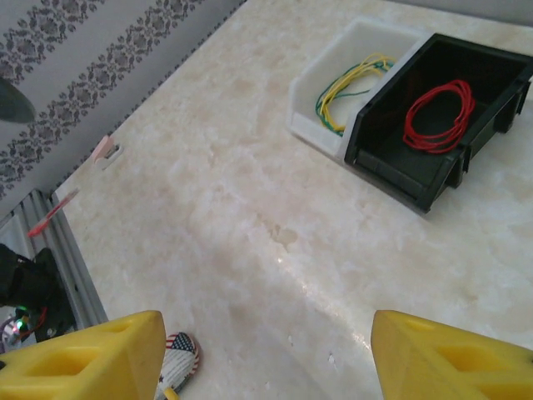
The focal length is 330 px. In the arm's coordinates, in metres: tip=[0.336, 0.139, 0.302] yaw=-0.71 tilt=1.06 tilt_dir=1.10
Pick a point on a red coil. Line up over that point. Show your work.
Red coil: at (439, 143)
Spot straight below the gripper: (385, 382)
Gap right in the picture ≈ 0.114 m
Gap up in the picture ≈ 0.250 m
Picture right, in the arm's axes = (cos(yaw), sin(yaw)) = (cos(-0.71), sin(-0.71)) = (0.758, -0.652)
Picture up, in the arm's axes = (-sin(yaw), cos(yaw)) = (0.652, 0.758)
Move = gap right * picture right + gap up * picture up = 0.114 * (0.758, -0.652) + 0.250 * (0.652, 0.758) = (0.249, 0.115) m
Goal = tip + move = (0.336, 0.139) + (0.249, 0.115) = (0.585, 0.254) m
Length of the move = sqrt(0.249^2 + 0.115^2) = 0.274 m
Lined up before the move (within 0.02 m)? 0.274 >= 0.02, so no
